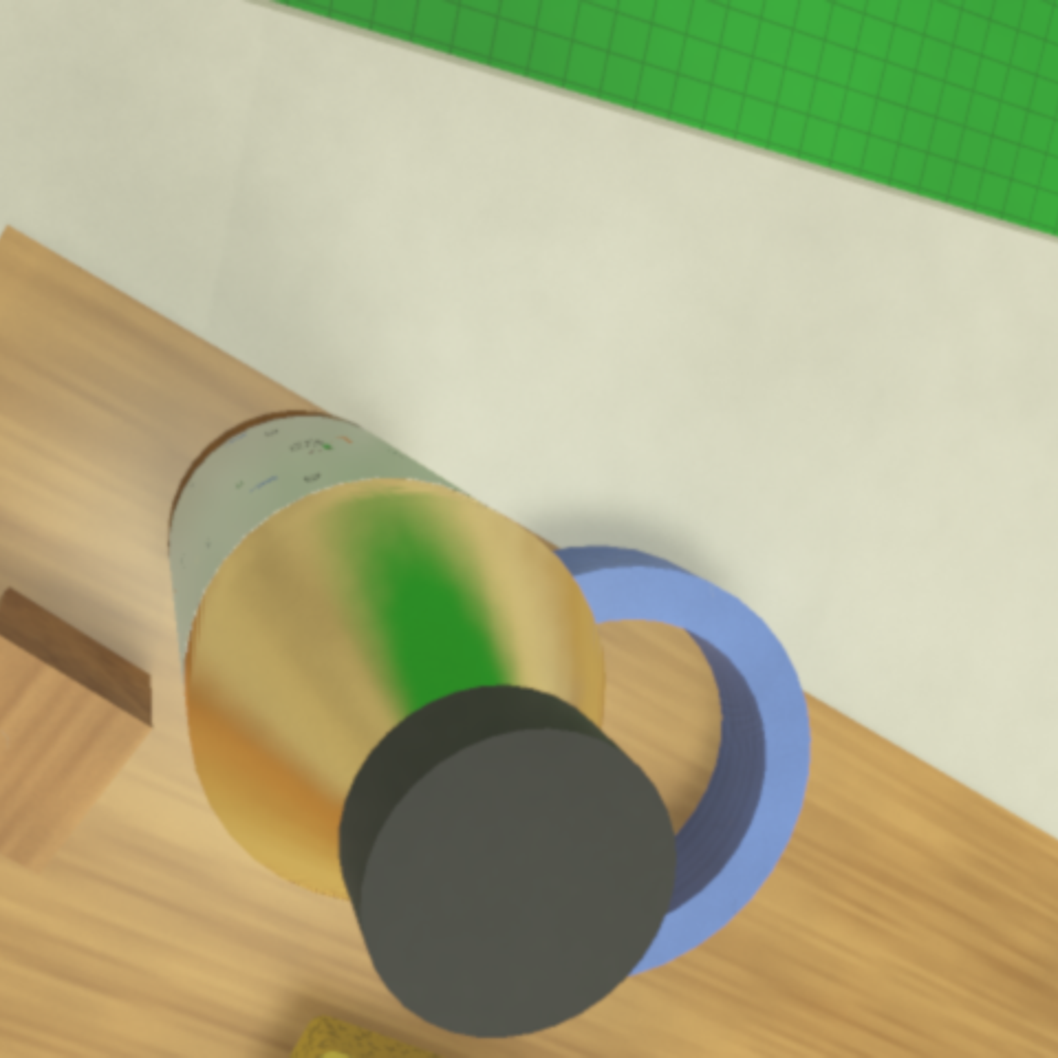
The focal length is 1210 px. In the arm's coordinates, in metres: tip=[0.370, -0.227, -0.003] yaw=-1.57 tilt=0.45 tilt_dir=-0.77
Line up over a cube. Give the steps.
Cube: at (18, 732)
Where the gripper would land: (510, 841)
Offset right in the image ≈ -0.056 m
Offset up in the image ≈ -0.028 m, after correcting for the viewing angle (in raw pixels, the point is above the landing spot)
Image right, in the arm's axes = (cos(yaw), sin(yaw)) = (cos(-1.57), sin(-1.57)) = (0.001, -1.000)
Image up, in the arm's axes = (-sin(yaw), cos(yaw)) = (1.000, 0.001)
Move = offset right × image right + offset up × image up = -0.056 × (0.001, -1.000) + (-0.028) × (1.000, 0.001) = (-0.028, 0.056) m
Goal = tip + move = (0.370, -0.227) + (-0.028, 0.056) = (0.342, -0.171) m
Distance to move = √((-0.028)² + 0.056²) = 0.063 m
Lined up to begin with (within 0.02 m)? 0.063 ≥ 0.02, so no
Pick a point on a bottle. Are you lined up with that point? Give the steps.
Bottle: at (470, 792)
Where the gripper would land: (510, 841)
Offset right in the image ≈ -0.004 m
Offset up in the image ≈ 0.006 m
Image right, in the arm's axes = (cos(yaw), sin(yaw)) = (cos(-1.57), sin(-1.57)) = (0.001, -1.000)
Image up, in the arm's axes = (-sin(yaw), cos(yaw)) = (1.000, 0.001)
Move = offset right × image right + offset up × image up = -0.004 × (0.001, -1.000) + 0.006 × (1.000, 0.001) = (0.006, 0.004) m
Goal = tip + move = (0.370, -0.227) + (0.006, 0.004) = (0.376, -0.223) m
Distance to move = √(0.006² + 0.004²) = 0.007 m
Lined up (within 0.02 m)? 0.007 < 0.02, so yes
